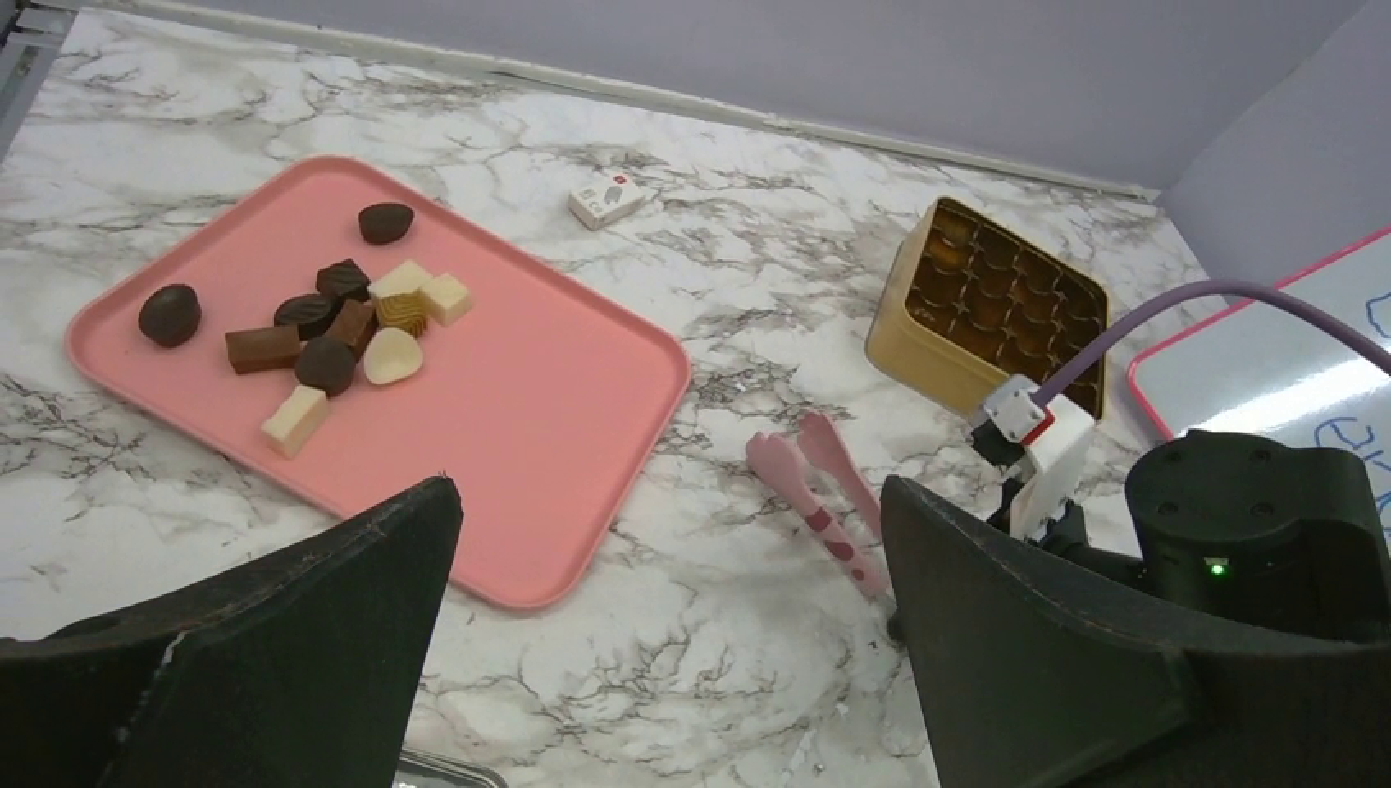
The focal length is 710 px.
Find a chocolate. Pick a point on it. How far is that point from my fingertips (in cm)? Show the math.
Where the fingertips would meet: at (667, 492), depth ≈ 14.9 cm
Chocolate: at (171, 312), depth ≈ 38.7 cm
Forward = object depth - fingertip depth = 38.7 - 14.9 = 23.8 cm
Right of the fingertips ≈ -28.5 cm
Down from the fingertips ≈ -6.8 cm
Distance = √(forward² + right² + down²) = √(23.8² + (-28.5)² + (-6.8)²) = 37.7 cm
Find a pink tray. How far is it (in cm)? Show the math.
Position in the image: (533, 409)
Edges: (179, 244), (625, 492)
Apparent size = √((625 - 179)² + (492 - 244)²) = 510 px
True size ≈ 30.7 cm
Depth = focal length · true size / apparent size = 710 · 30.7 / 510 = 42.7 cm
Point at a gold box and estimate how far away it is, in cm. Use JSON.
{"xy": [993, 312], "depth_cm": 57.9}
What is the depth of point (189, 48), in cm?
51.8
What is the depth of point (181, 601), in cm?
8.3
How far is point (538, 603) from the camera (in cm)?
37.7
